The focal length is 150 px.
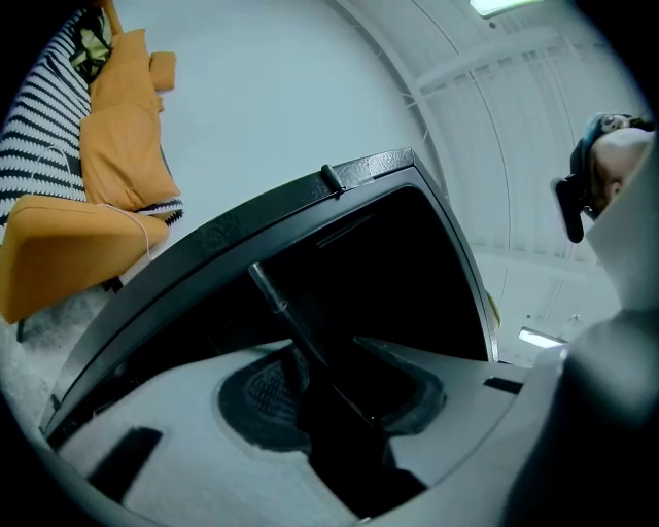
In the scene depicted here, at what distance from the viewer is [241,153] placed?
591 mm

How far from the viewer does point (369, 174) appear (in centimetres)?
9.8

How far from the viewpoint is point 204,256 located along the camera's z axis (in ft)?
0.204

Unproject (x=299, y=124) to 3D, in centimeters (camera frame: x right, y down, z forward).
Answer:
(-16.5, -77.0, 68.1)

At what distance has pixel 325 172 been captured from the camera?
3.39 inches

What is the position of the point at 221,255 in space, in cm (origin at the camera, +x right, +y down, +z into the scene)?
(-5.1, -0.3, 6.6)

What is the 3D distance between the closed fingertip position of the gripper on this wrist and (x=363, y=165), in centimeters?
12.4

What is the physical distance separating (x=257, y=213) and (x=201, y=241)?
0.103ft

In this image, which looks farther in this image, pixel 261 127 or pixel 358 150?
pixel 358 150

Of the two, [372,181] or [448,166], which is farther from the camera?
[448,166]

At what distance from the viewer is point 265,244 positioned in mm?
74

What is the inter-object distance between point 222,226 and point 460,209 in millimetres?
2052

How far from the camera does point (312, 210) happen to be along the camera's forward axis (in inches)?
3.27

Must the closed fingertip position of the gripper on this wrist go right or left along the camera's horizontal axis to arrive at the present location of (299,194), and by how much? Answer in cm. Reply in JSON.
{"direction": "left", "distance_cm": 2.4}

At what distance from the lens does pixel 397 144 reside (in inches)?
40.75

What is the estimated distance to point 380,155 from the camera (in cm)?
10.4

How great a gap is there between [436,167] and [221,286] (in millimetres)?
2038

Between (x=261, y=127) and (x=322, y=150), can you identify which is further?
(x=322, y=150)

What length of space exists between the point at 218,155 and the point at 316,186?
0.818 m

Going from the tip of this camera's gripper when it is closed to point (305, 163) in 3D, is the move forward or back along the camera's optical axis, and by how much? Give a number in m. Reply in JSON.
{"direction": "forward", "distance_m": 0.633}

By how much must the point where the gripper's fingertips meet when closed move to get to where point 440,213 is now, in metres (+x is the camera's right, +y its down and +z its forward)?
(0.090, -0.097, 0.007)

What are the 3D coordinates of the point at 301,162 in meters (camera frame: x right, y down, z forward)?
(-0.147, -0.536, 0.732)

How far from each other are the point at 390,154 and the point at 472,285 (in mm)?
143

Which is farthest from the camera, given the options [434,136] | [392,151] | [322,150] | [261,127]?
[434,136]

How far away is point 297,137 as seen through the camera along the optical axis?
2.276 feet

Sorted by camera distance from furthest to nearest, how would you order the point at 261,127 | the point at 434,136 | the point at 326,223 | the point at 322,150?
the point at 434,136 → the point at 322,150 → the point at 261,127 → the point at 326,223

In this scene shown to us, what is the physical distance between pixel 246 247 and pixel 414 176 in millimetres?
139
